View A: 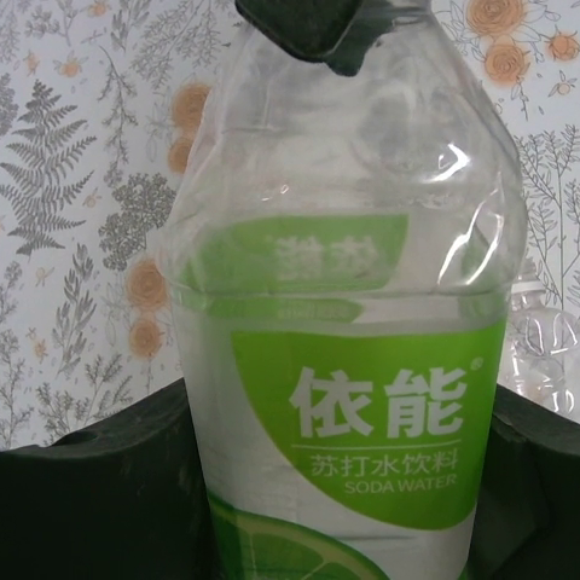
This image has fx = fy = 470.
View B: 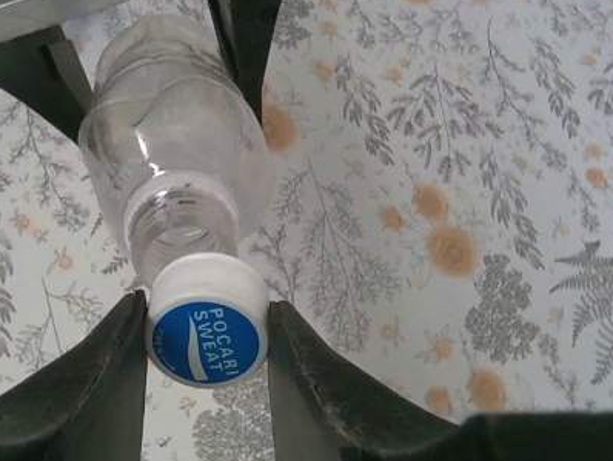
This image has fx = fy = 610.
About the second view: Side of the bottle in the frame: left.
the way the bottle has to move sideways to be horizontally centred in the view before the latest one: left.
